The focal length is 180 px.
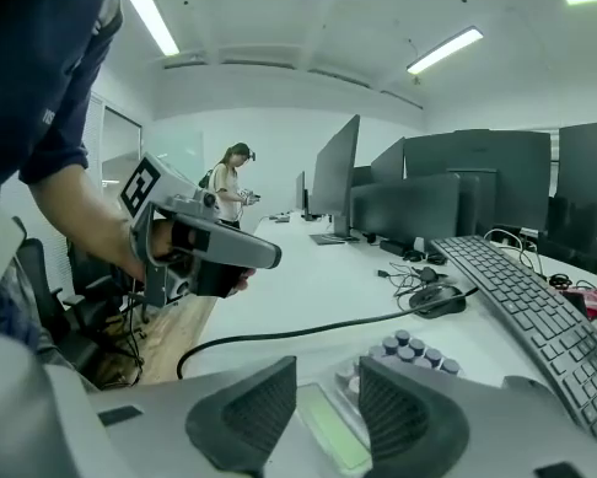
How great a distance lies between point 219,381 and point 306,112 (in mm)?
3523

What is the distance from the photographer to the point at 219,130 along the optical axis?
2.69 m

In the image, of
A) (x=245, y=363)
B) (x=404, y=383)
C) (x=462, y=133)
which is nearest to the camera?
(x=404, y=383)

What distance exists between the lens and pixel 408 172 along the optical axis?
672 mm

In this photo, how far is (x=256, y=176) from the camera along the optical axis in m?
2.82

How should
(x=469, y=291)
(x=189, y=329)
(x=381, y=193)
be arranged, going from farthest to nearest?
(x=189, y=329) > (x=381, y=193) > (x=469, y=291)

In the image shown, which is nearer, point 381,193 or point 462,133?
point 462,133

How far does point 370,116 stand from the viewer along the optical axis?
298.7 centimetres

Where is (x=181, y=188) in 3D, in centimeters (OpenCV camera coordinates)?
(-14.3, -6.2, 21.2)

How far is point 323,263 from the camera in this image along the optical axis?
518mm

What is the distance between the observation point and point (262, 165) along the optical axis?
2821 mm

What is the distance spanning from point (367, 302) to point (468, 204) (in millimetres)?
400

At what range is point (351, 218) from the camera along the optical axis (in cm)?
108.0

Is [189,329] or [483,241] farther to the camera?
[189,329]

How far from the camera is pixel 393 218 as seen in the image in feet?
2.17

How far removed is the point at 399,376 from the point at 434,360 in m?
0.11

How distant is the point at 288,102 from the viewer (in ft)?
9.15

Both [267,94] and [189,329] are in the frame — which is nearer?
[189,329]

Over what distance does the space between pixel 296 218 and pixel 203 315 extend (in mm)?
1202

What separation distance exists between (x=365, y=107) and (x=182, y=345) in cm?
421.0

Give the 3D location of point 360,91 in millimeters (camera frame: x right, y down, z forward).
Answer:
(1044, -2823, 2939)

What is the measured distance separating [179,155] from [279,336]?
11.076 feet

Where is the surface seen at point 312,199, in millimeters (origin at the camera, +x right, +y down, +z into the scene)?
(74, -217, 1018)
